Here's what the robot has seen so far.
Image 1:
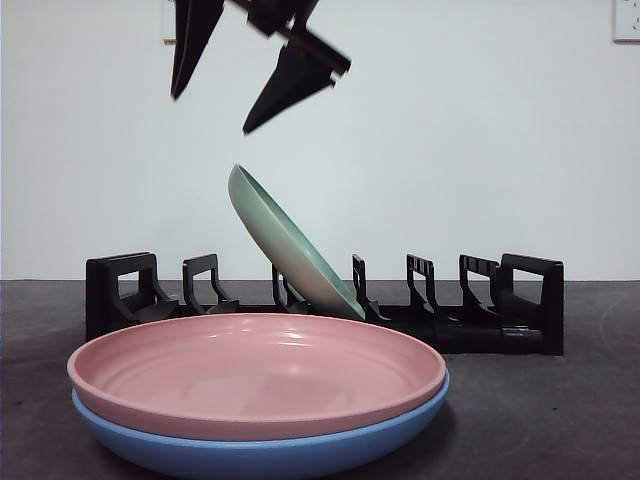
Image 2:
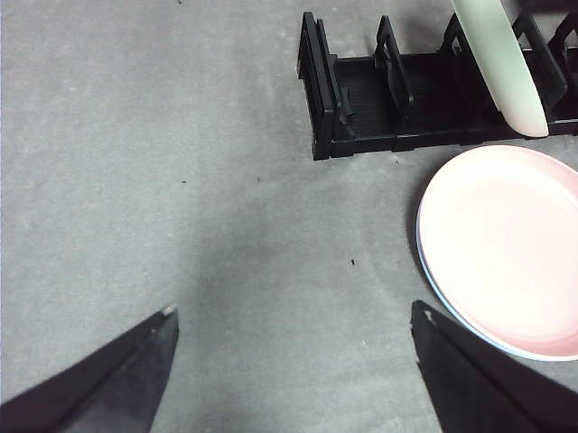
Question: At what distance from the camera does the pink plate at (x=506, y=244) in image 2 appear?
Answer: approx. 15.4 inches

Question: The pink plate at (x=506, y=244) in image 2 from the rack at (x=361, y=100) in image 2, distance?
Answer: approx. 8.1 inches

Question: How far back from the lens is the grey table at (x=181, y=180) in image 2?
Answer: approx. 15.7 inches

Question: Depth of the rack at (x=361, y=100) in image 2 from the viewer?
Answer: approx. 17.5 inches

